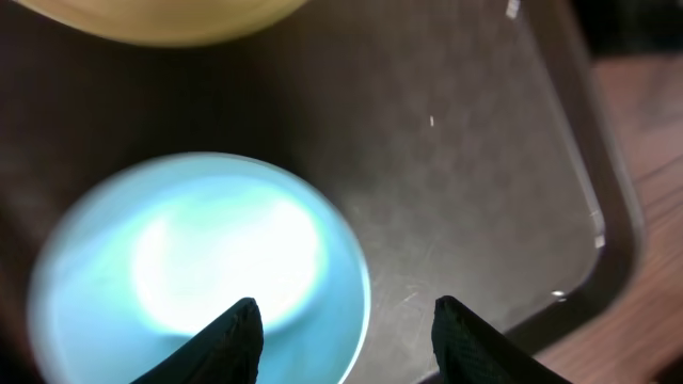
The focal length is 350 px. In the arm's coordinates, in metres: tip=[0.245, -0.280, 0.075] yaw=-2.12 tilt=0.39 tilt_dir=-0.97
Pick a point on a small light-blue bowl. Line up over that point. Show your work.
Small light-blue bowl: pixel (205, 229)
Spot straight below the gripper: (315, 246)
Gap right in the picture: about -0.052 m
Gap up in the picture: about 0.009 m
Picture right, in the arm's axes = (cos(yaw), sin(yaw)) = (cos(-2.12), sin(-2.12)) = (-0.522, -0.853)
Picture up, in the arm's axes = (-sin(yaw), cos(yaw)) = (0.853, -0.522)
Move = gap right * picture right + gap up * picture up = -0.052 * (-0.522, -0.853) + 0.009 * (0.853, -0.522) = (0.035, 0.040) m
Target = tip + move = (0.245, -0.280) + (0.035, 0.040) = (0.280, -0.240) m
Distance to move = sqrt(0.035^2 + 0.040^2) = 0.053 m
Lined up already (within 0.02 m)? 0.053 >= 0.02, so no
